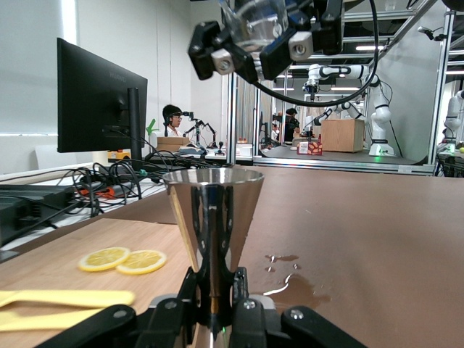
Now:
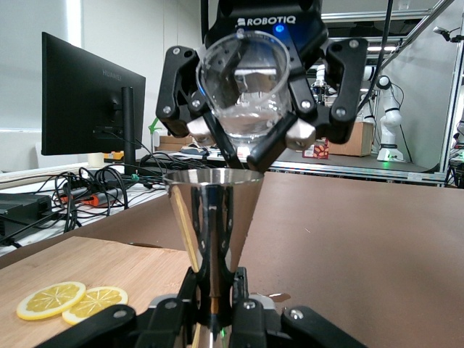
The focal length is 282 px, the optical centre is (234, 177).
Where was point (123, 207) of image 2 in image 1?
[137, 198]
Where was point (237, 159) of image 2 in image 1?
moved
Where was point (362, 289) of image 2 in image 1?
[357, 251]
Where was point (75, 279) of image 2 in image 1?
[117, 246]
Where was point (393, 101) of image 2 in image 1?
[382, 98]
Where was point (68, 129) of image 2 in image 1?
[81, 128]
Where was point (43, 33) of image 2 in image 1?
[58, 39]
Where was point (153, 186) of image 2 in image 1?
[160, 181]
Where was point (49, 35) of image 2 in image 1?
[63, 41]
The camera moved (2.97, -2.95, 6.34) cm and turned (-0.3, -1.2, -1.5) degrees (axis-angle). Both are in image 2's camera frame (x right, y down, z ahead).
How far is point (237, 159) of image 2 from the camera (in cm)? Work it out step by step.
Same point in image 1: it moved, so can't triangulate
Depth by eye ~ 19.0 cm
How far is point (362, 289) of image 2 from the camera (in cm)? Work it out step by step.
Same point in image 1: (357, 251)
Lens distortion: small
Corrected for the turn = (357, 251) rotated by (0.3, 1.2, 1.5) degrees = (362, 253)
Disparity in y = 253 - 289 = -36 px
Pixels from centre = 253 - 177 = 76 px
Depth = (focal length * move down - pixels from centre * move ahead) / disparity = (282 * (-2.95) - 76 * 6.34) / (-36) = (-831.9 - 481.84) / (-36) = -1313.74 / (-36) = 36.5 cm
